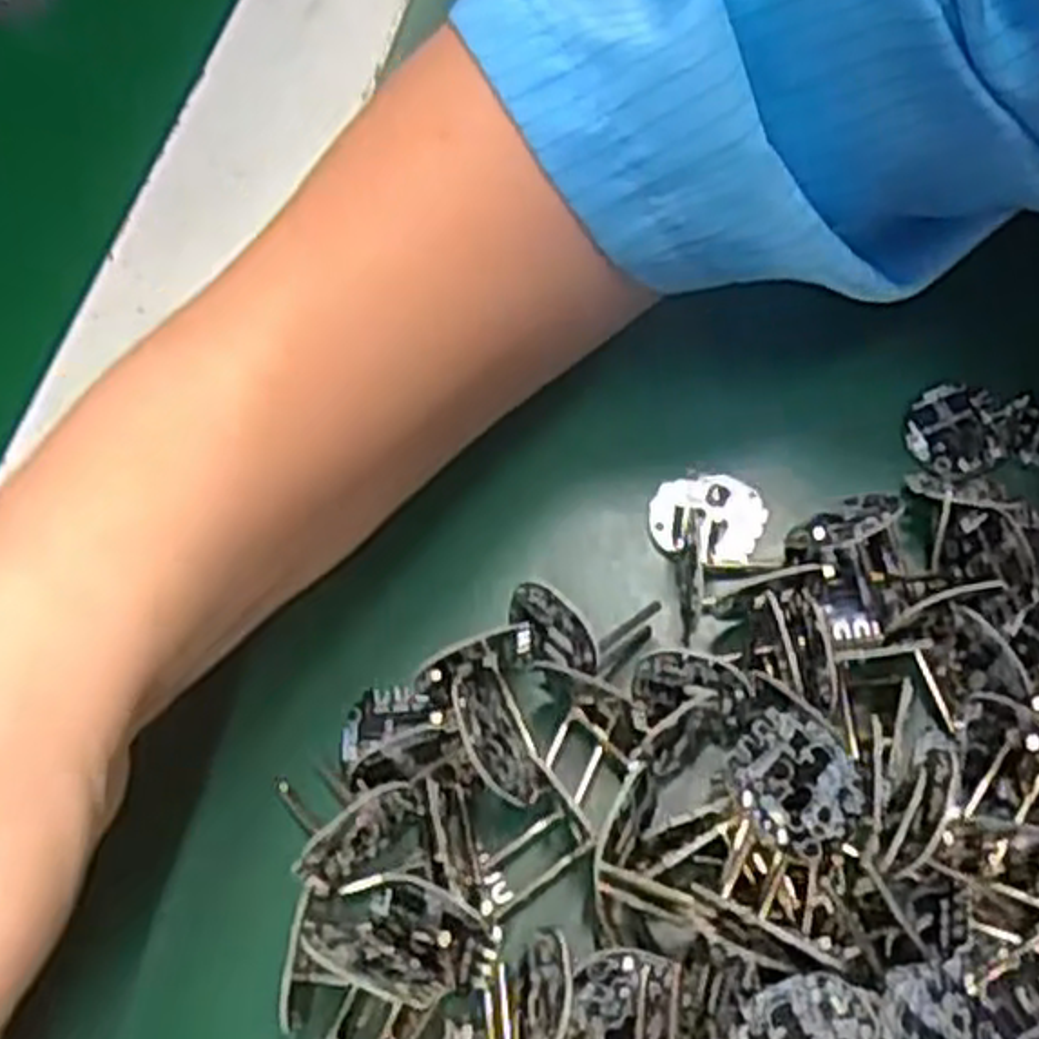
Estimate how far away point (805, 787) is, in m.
0.20
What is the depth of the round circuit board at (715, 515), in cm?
26.3
